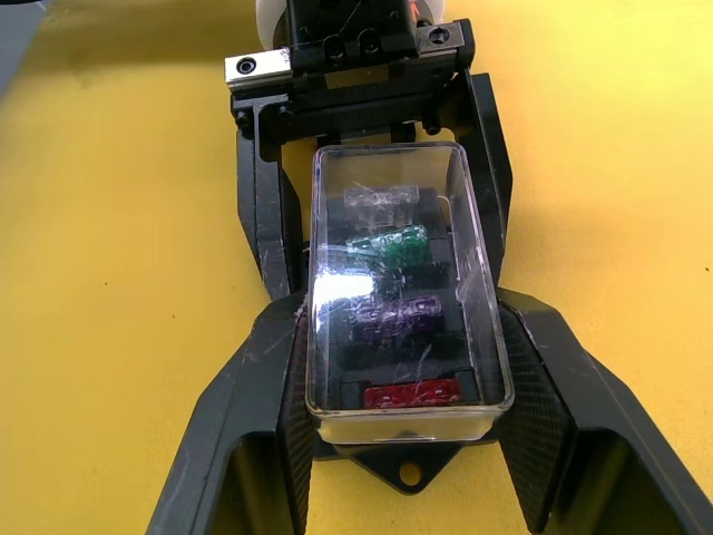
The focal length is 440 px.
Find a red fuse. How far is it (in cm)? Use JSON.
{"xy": [435, 392], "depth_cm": 7.8}
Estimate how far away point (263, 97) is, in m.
0.128
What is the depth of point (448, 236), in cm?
10.3
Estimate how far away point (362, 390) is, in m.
0.079
